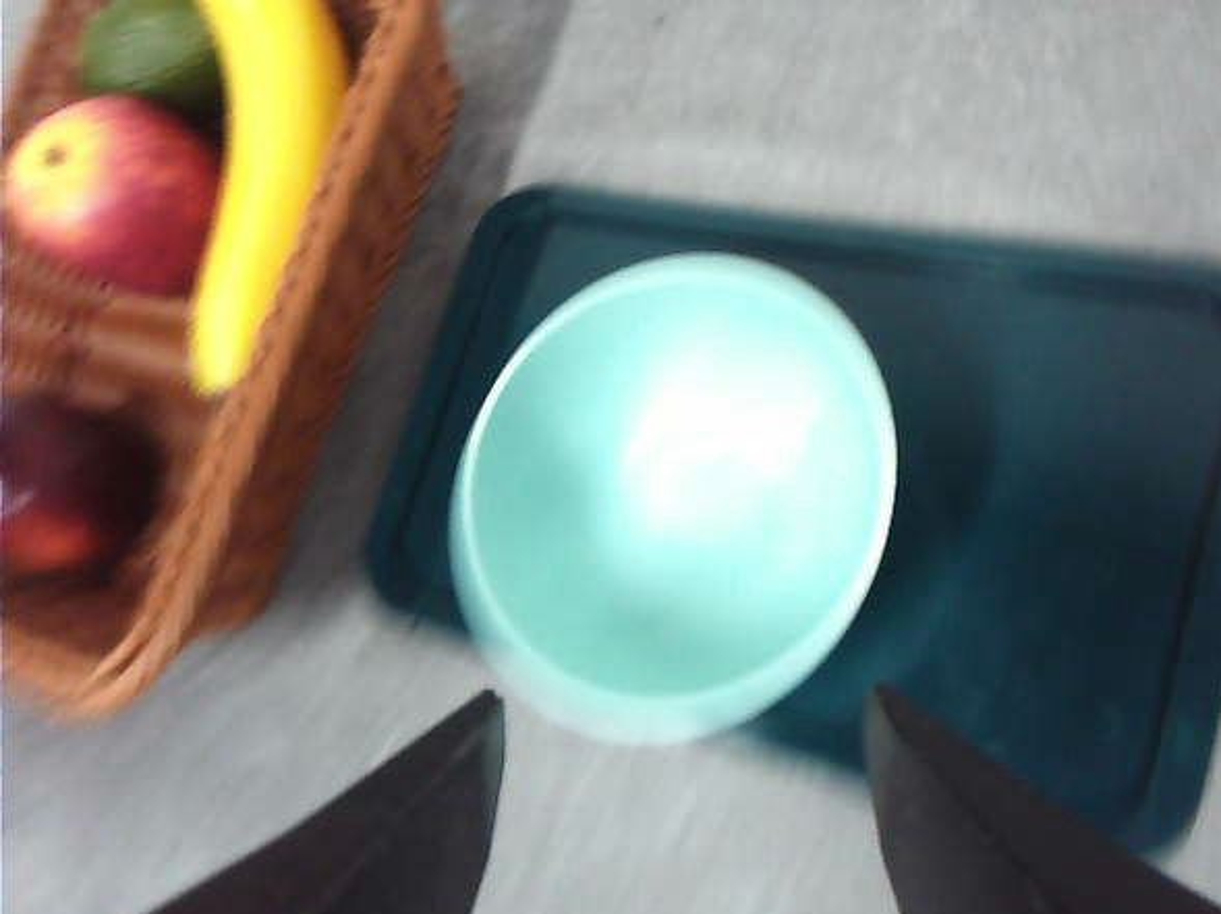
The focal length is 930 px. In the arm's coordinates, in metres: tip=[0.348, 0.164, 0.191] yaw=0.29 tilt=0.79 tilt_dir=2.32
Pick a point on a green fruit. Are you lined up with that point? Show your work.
Green fruit: at (152, 46)
Spot straight below the gripper: (907, 766)
Offset right in the picture ≈ -0.240 m
Offset up in the picture ≈ 0.253 m
Picture right, in the arm's axes = (cos(yaw), sin(yaw)) = (cos(0.29), sin(0.29)) = (0.958, 0.286)
Picture up, in the arm's axes = (-sin(yaw), cos(yaw)) = (-0.286, 0.958)
Move = offset right × picture right + offset up × picture up = -0.240 × (0.958, 0.286) + 0.253 × (-0.286, 0.958) = (-0.302, 0.174) m
Goal = tip + move = (0.348, 0.164) + (-0.302, 0.174) = (0.046, 0.338) m
Distance to move = √((-0.302)² + 0.174²) = 0.349 m
Lined up (within 0.02 m)? 0.349 ≥ 0.02, so no
